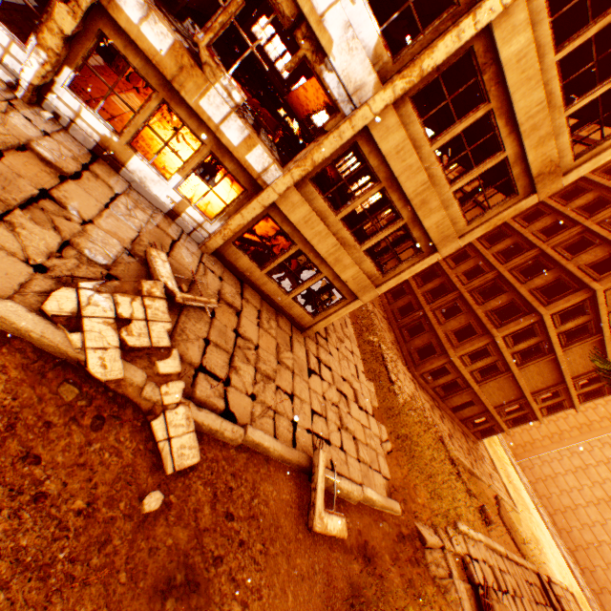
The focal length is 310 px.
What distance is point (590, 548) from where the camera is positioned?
126 ft

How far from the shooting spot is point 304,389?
32.4 ft

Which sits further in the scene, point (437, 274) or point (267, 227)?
point (437, 274)

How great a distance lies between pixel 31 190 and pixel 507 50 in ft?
33.2

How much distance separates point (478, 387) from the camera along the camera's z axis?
24.8 metres

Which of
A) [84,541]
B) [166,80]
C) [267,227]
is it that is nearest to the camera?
[84,541]

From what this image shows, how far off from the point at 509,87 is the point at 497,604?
1570 centimetres

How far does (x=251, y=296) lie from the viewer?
10234 millimetres

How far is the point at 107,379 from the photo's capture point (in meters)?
4.91

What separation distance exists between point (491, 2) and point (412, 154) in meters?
2.96

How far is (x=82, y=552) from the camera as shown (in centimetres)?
374

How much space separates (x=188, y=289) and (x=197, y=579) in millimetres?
5702

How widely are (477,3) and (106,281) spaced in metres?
9.31

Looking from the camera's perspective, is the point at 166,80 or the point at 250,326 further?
the point at 250,326

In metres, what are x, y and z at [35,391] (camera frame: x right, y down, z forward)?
(-3.73, 1.19, 4.22)

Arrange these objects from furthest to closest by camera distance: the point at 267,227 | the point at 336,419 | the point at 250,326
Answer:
the point at 267,227 → the point at 336,419 → the point at 250,326

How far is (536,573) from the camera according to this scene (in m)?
20.2

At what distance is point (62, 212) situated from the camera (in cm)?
598

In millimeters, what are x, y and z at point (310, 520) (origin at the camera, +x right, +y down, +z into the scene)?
(120, 4930, 6996)

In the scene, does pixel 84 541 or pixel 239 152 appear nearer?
pixel 84 541

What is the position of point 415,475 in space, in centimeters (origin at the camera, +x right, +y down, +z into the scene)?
(467, 722, 1294)

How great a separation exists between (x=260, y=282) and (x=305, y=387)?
3.81 metres

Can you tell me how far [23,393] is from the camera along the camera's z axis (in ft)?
13.5
